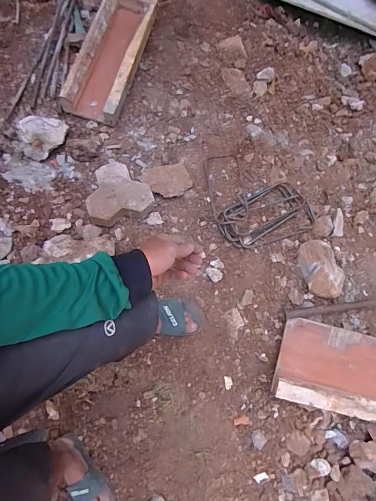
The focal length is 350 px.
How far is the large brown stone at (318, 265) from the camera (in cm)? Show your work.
Endpoints: (309, 240), (334, 298)
Physical size ≈ 18.8 cm
Size in the image = √((334 - 309)² + (298 - 240)²) = 63 px
Depth = focal length × physical size / size in the image = 350 × 18.8 / 63 = 104.4 cm
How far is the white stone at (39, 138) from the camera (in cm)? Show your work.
Endpoints: (16, 127), (68, 127)
Physical size ≈ 17.0 cm
Size in the image = 68 - 16 = 52 px
Depth = focal length × physical size / size in the image = 350 × 17.0 / 52 = 114.4 cm
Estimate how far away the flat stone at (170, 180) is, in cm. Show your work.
Endpoints: (142, 182), (188, 173)
Physical size ≈ 14.9 cm
Size in the image = √((188 - 142)² + (182 - 173)²) = 47 px
Depth = focal length × physical size / size in the image = 350 × 14.9 / 47 = 111.0 cm
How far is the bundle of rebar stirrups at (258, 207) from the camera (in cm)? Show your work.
Endpoints: (219, 230), (308, 202)
Physical size ≈ 28.8 cm
Size in the image = √((308 - 219)² + (230 - 202)²) = 93 px
Depth = focal length × physical size / size in the image = 350 × 28.8 / 93 = 108.4 cm
